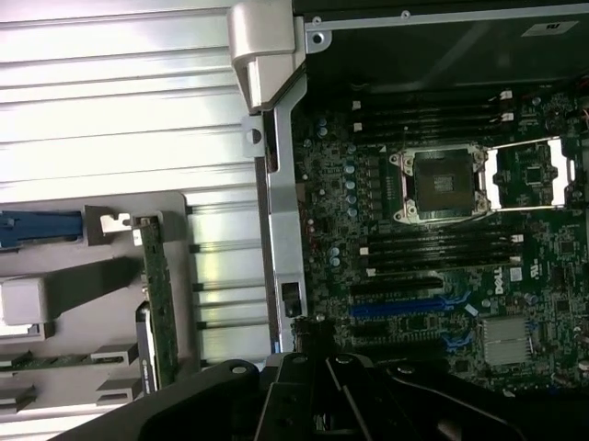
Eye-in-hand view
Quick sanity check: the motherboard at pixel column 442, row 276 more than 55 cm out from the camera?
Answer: No
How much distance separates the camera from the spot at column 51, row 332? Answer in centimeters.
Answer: ~35.7 cm
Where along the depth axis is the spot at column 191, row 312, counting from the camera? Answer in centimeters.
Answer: ~36.6 cm
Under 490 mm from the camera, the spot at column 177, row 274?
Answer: Yes
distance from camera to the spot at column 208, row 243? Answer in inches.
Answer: ~14.5 in
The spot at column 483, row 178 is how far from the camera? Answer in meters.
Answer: ~0.345 m
